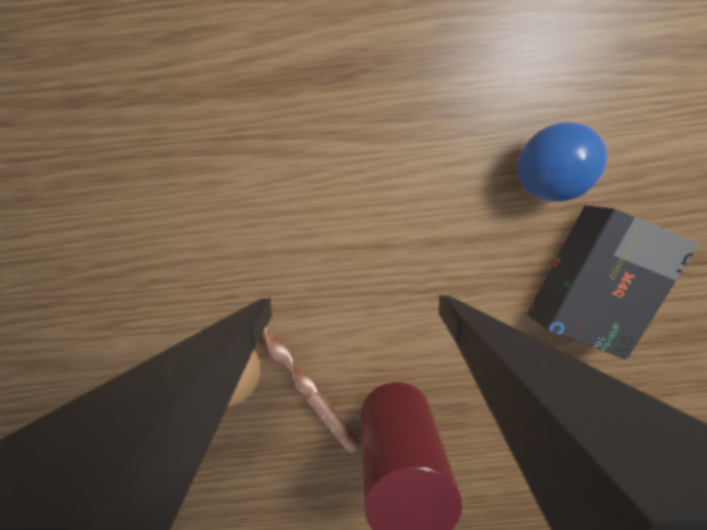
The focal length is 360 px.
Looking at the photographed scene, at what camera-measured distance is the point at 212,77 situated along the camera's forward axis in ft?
0.682

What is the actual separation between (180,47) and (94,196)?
105 millimetres

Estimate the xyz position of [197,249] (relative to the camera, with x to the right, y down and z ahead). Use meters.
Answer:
(-0.101, -0.010, 0.231)

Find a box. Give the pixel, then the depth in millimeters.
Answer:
(610, 280), 208 millimeters

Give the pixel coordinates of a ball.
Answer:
[562, 161]

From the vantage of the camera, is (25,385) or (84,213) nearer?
(84,213)

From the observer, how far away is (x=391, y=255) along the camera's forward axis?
9.16 inches

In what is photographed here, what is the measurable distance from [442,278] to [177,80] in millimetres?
202

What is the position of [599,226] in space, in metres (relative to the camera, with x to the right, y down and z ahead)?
(0.141, -0.022, 0.205)

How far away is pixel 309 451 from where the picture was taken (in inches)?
10.51

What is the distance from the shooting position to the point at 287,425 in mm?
262

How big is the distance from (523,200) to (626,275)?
72 millimetres

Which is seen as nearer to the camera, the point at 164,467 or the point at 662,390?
the point at 164,467

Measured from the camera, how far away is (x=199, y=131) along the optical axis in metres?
0.214

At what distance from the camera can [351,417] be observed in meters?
0.260

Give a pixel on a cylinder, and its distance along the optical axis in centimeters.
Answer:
[406,468], 17.8 centimeters

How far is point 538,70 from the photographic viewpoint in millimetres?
208

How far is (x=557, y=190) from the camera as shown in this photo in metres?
0.189

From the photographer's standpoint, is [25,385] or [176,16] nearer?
[176,16]

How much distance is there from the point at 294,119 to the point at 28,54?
6.15 inches
